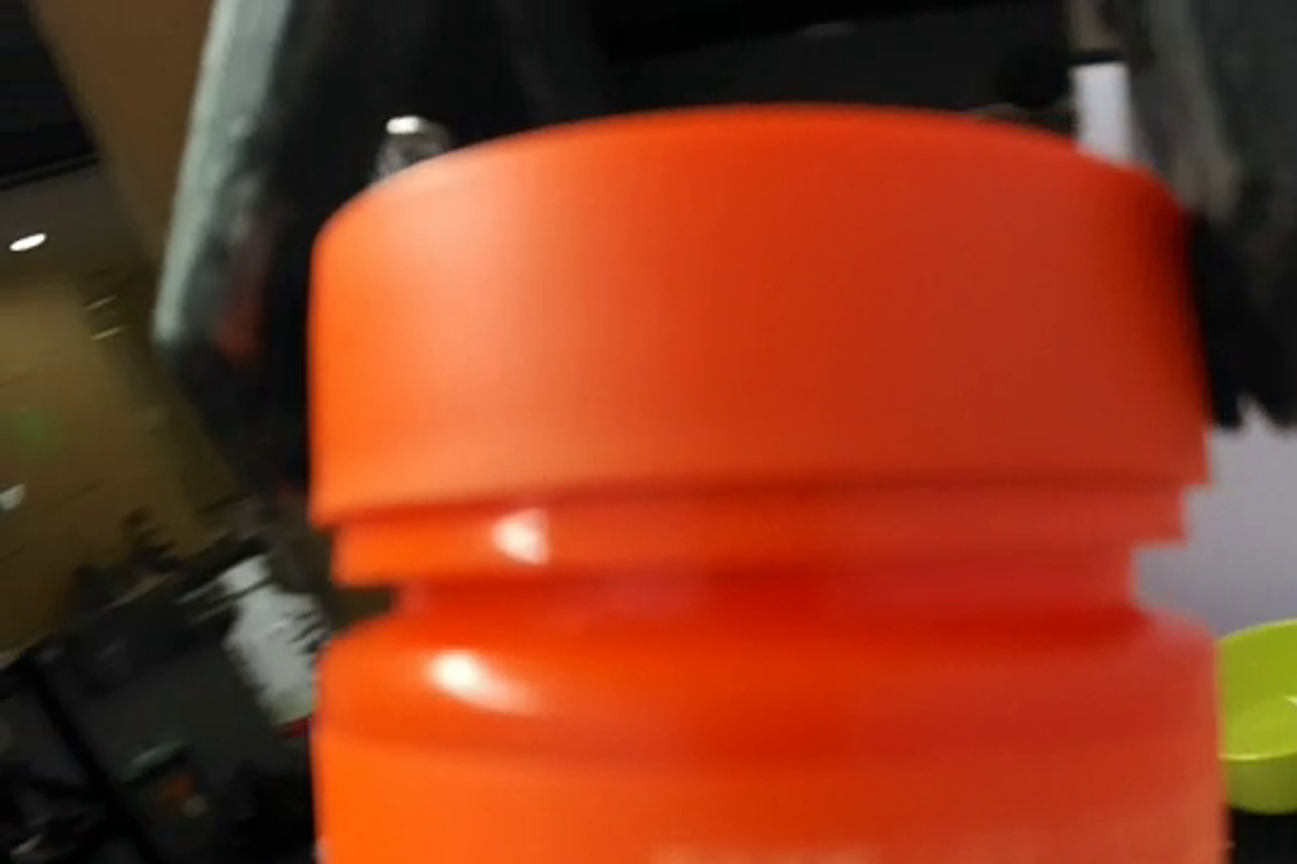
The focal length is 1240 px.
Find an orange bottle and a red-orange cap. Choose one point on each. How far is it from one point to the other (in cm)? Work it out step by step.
Orange bottle: pixel (770, 799), depth: about 5.0 cm
Red-orange cap: pixel (804, 295), depth: about 4.9 cm
Gap in the image plane: about 2.0 cm
Depth gap = 5.0 - 4.9 = 0.1 cm
Distance = sqrt(gap in the image plane^2 + depth gap^2) = sqrt(2.0^2 + 0.1^2) = 2.0 cm
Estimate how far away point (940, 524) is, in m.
0.053
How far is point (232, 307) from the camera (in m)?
0.066
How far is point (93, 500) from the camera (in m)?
3.850
